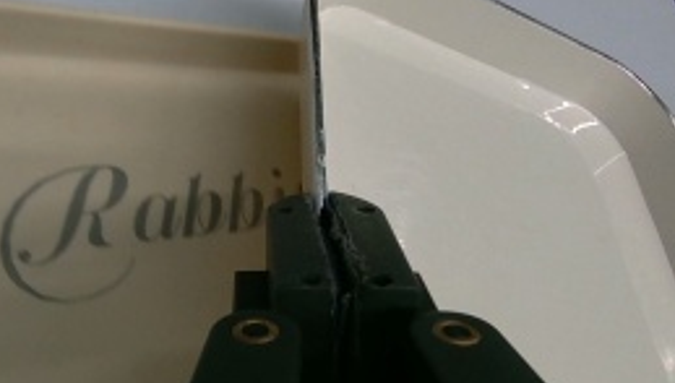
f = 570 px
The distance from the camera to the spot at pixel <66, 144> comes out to 13.2 cm.
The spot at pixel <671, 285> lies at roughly 24.3 cm from the camera.
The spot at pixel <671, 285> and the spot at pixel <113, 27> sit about 23.1 cm from each other.
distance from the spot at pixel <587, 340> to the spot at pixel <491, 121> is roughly 8.8 cm
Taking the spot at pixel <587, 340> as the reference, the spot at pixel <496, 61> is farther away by 3.3 cm.
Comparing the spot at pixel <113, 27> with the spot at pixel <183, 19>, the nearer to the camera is the spot at pixel <113, 27>.
